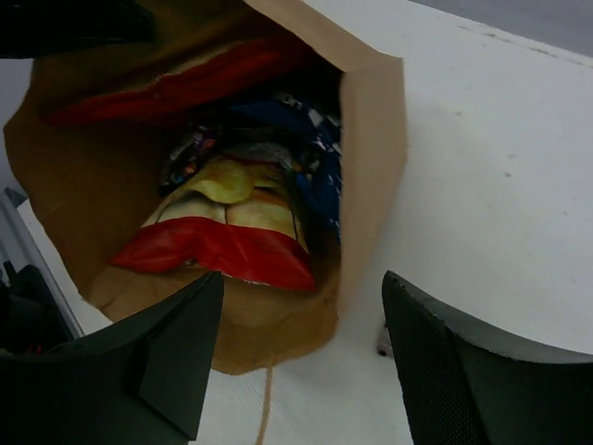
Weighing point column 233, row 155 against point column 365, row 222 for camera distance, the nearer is point column 365, row 222.
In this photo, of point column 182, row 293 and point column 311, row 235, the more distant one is point column 311, row 235.
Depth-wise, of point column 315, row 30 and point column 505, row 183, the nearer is point column 315, row 30.
